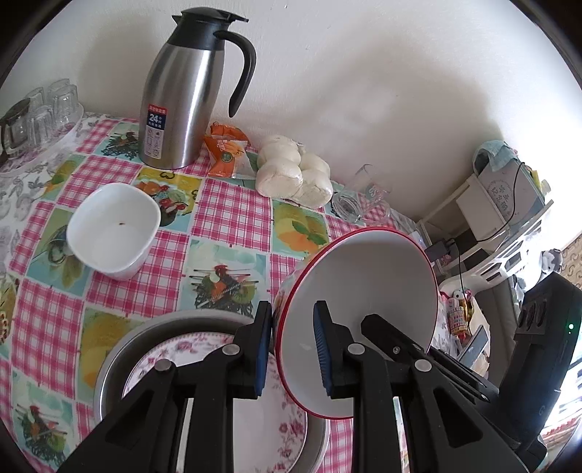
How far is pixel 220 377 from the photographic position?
0.06 meters

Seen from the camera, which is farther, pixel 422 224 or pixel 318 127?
pixel 422 224

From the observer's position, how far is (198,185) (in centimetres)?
34.4

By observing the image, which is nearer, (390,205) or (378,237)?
(378,237)

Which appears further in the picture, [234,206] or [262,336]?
[234,206]

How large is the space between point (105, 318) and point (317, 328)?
24.5cm

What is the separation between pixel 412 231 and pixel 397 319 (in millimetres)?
581

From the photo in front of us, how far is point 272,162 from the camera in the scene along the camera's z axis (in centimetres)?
35.4

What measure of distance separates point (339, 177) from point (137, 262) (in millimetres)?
542

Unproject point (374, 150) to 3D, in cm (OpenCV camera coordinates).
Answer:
(22.2, -26.3, 51.7)

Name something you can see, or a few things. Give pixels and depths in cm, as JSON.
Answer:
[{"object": "red-rimmed white bowl", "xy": [363, 291], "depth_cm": 16.2}, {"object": "metal pan", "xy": [120, 345], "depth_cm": 14.0}]

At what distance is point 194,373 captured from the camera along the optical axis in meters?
0.07

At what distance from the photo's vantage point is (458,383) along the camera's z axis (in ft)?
0.27

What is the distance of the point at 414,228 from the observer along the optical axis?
2.159ft

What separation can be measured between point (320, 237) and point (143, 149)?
35.9 cm

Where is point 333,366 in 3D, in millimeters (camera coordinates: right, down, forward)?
(16, 42, 72)

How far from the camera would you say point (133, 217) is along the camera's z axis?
24.1cm

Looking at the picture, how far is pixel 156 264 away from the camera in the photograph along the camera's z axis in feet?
0.82
